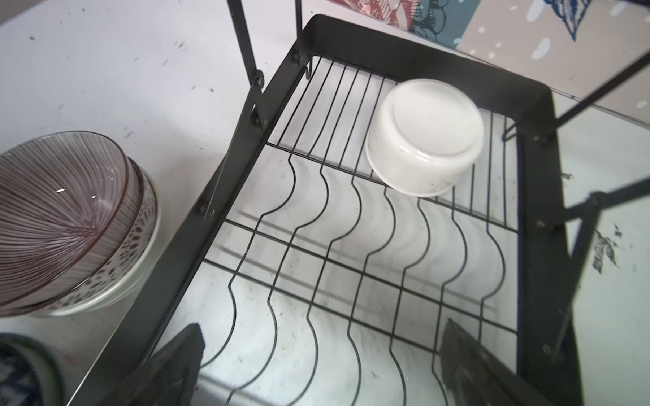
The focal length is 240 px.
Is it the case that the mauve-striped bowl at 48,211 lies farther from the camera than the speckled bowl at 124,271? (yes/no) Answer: Yes
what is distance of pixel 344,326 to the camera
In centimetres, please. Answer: About 21.7cm
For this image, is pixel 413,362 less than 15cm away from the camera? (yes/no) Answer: No
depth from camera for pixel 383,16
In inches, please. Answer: About 16.9in
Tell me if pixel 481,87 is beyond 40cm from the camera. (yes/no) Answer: No
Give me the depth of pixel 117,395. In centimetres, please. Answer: About 6.3cm
